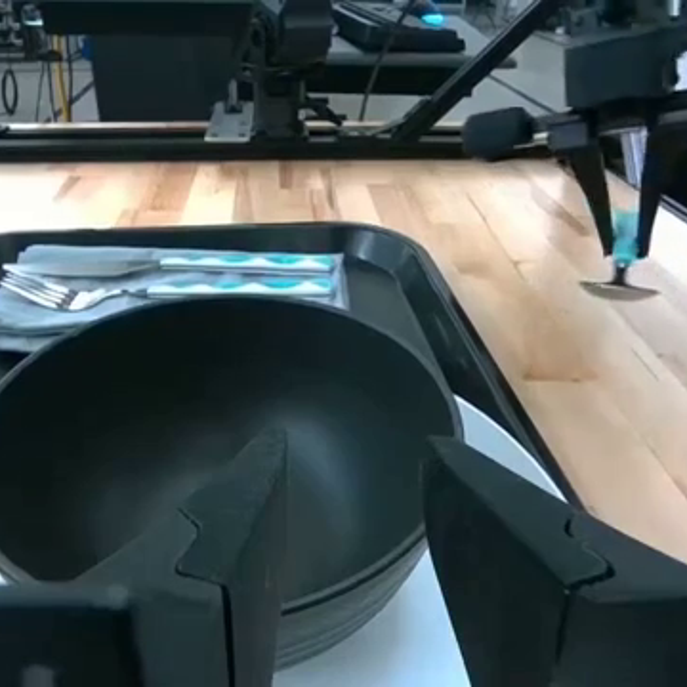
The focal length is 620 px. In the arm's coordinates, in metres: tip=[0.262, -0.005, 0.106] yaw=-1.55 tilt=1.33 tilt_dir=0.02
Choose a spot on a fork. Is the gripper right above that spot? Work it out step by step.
Fork: pixel (56, 296)
Going straight down, the gripper lands: below the picture
Error right in the picture ≈ -0.162 m
Error up in the picture ≈ 0.254 m
Picture right, in the arm's axes = (cos(yaw), sin(yaw)) = (cos(-1.55), sin(-1.55)) = (0.021, -1.000)
Picture up, in the arm's axes = (-sin(yaw), cos(yaw)) = (1.000, 0.021)
Move = error right × picture right + error up × picture up = -0.162 × (0.021, -1.000) + 0.254 × (1.000, 0.021) = (0.251, 0.167) m
Goal = tip + move = (0.262, -0.005) + (0.251, 0.167) = (0.513, 0.162) m
Length of the move = √(0.251² + 0.167²) = 0.301 m
Lined up (within 0.02 m)? 0.301 ≥ 0.02, so no
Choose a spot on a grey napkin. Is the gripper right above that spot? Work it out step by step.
Grey napkin: pixel (10, 323)
Going straight down, the gripper lands: below the picture
Error right in the picture ≈ -0.181 m
Error up in the picture ≈ 0.229 m
Picture right, in the arm's axes = (cos(yaw), sin(yaw)) = (cos(-1.55), sin(-1.55)) = (0.021, -1.000)
Picture up, in the arm's axes = (-sin(yaw), cos(yaw)) = (1.000, 0.021)
Move = error right × picture right + error up × picture up = -0.181 × (0.021, -1.000) + 0.229 × (1.000, 0.021) = (0.225, 0.186) m
Goal = tip + move = (0.262, -0.005) + (0.225, 0.186) = (0.487, 0.181) m
Length of the move = √(0.225² + 0.186²) = 0.292 m
Lined up (within 0.02 m)? 0.292 ≥ 0.02, so no
